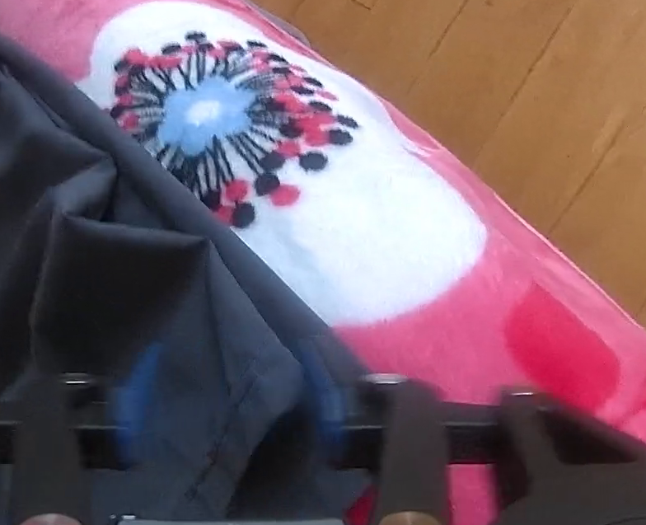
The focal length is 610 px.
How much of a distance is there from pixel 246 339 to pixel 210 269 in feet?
0.10

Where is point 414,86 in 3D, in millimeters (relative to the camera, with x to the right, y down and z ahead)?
(115, -213, 732)

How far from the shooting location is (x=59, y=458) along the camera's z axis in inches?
2.70

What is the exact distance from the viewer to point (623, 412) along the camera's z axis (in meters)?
0.17

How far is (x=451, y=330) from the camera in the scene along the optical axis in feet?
0.61

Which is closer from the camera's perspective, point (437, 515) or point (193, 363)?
point (437, 515)

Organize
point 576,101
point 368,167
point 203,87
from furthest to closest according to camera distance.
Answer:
point 576,101 > point 203,87 > point 368,167

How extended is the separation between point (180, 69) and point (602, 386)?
0.725ft

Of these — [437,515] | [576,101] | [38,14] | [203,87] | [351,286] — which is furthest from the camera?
[576,101]

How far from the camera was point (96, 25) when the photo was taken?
31.0cm

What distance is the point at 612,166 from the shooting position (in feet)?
1.89

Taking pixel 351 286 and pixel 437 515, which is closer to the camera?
pixel 437 515

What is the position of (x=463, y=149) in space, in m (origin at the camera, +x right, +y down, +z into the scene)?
(0.162, -0.125, 0.686)

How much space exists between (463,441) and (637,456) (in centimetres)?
2.7

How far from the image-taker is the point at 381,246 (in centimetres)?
20.4

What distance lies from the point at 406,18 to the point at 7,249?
599 millimetres

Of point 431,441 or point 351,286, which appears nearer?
point 431,441

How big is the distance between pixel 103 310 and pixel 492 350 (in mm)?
139

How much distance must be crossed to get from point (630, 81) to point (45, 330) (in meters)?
0.59

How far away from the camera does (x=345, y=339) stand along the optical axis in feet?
0.62

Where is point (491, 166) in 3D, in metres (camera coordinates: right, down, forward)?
(0.188, -0.102, 0.662)

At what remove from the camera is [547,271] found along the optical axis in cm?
23.1

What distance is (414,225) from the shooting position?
0.688 ft
